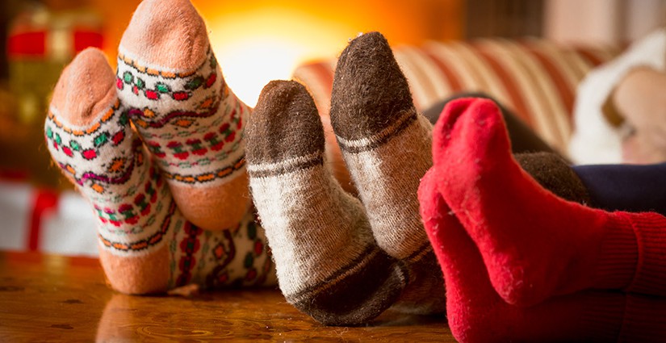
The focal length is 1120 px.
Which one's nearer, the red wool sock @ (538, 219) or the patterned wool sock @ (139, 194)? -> The red wool sock.
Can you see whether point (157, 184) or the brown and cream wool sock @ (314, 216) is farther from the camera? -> Point (157, 184).
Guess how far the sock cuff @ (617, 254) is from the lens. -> 0.938m.
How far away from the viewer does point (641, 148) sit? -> 1.611m.
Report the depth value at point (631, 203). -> 1.088m.
